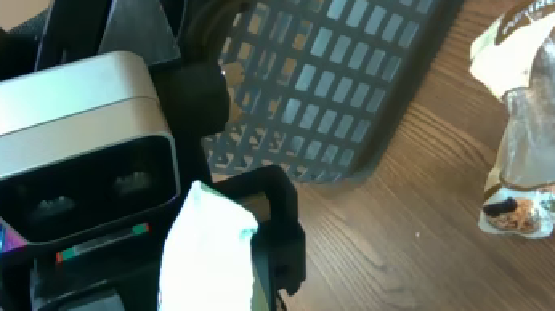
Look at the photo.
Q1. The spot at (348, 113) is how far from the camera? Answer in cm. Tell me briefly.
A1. The spot at (348, 113) is at a depth of 55.2 cm.

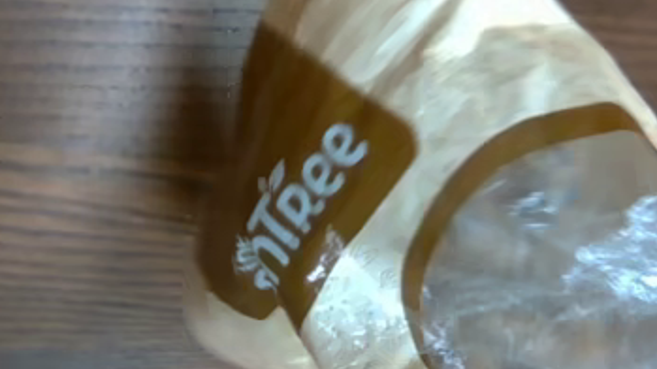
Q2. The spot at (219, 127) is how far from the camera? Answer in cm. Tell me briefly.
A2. The spot at (219, 127) is at a depth of 23.2 cm.

